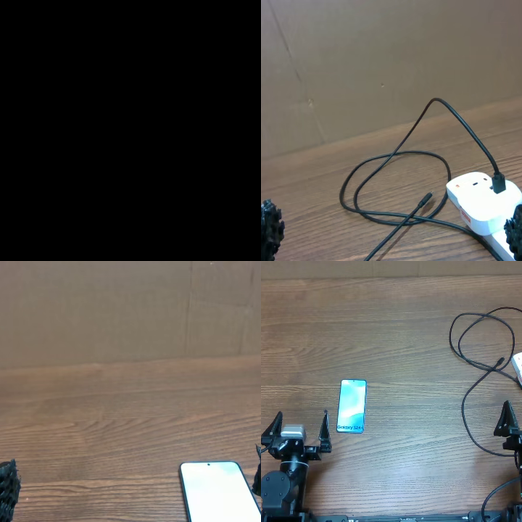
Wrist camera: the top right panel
How far into the scene is the strip at x=481, y=203, counting from the camera? I need it in m. -> 0.260 meters
how much left or right till im lined up with the strip at x=481, y=203
I need it in m. -> 0.091 meters right
